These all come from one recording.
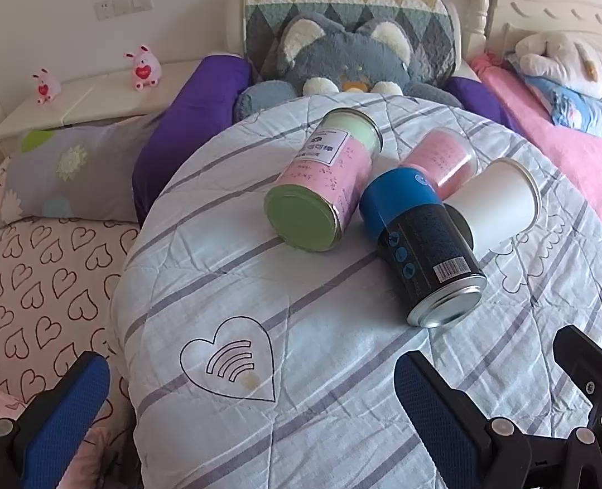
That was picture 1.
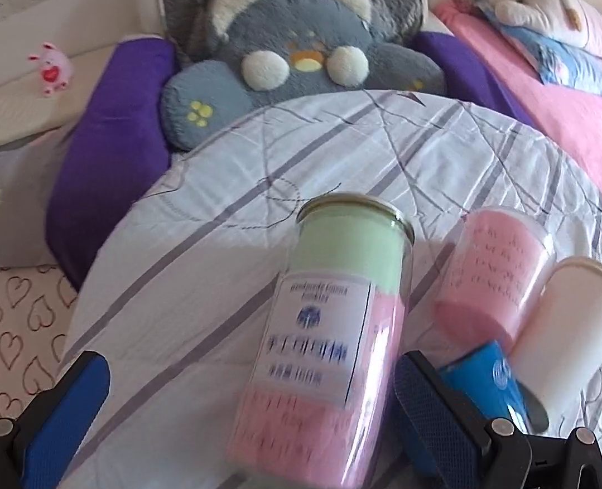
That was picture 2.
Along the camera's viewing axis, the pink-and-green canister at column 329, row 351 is 5.0 inches out.
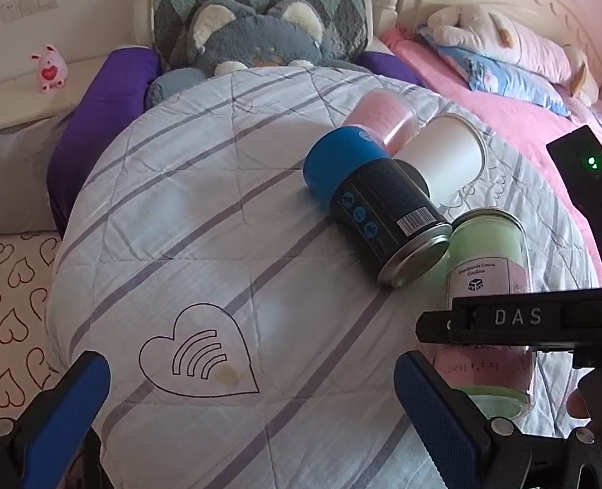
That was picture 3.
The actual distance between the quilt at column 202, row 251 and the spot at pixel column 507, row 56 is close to 53.2 inches.
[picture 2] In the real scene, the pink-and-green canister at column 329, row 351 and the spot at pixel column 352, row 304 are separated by 0.9 inches, point to point.
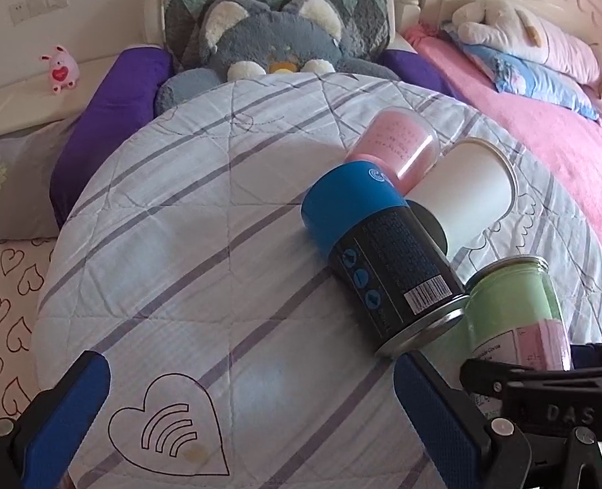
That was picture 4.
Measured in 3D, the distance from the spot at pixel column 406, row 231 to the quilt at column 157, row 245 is 6.6 inches.
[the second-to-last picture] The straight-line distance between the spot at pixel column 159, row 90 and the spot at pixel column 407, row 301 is 30.1 inches.
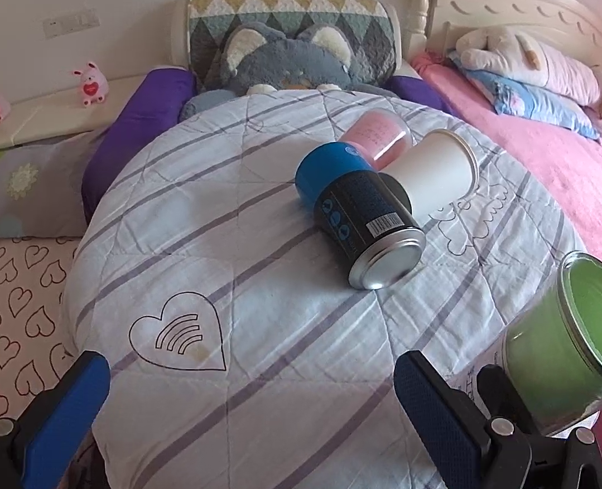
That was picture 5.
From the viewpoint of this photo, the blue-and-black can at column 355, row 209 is 9.4 inches away.
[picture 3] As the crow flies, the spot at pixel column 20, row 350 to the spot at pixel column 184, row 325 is 24.7 inches.
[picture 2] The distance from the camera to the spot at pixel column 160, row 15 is 25.9 inches.
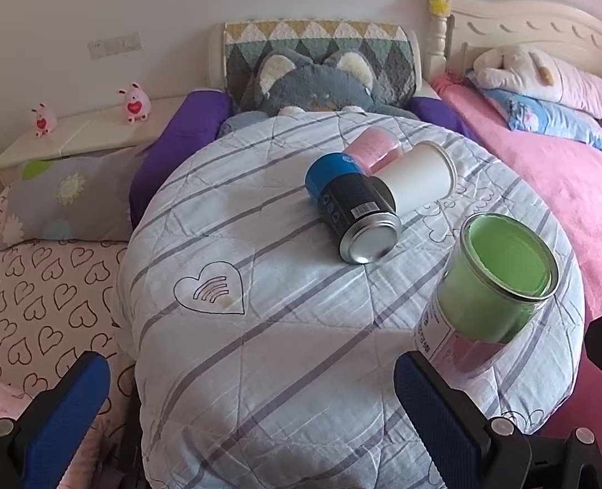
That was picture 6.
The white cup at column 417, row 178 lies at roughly 14.2 inches from the camera.
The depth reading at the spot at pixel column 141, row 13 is 41.2 inches.
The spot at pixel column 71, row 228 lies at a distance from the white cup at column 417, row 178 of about 40.8 inches.
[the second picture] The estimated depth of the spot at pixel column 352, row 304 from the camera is 5.4 inches.
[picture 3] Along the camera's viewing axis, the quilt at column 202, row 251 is 9.2 inches out.
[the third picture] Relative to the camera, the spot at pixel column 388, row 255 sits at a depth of 8.3 inches.
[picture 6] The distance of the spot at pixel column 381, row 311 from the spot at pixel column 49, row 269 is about 40.5 inches.
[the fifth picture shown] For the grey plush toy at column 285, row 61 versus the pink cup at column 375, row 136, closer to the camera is the pink cup.
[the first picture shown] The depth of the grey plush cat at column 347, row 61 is 32.8 inches.
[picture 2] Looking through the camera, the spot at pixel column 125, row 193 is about 17.9 inches away.
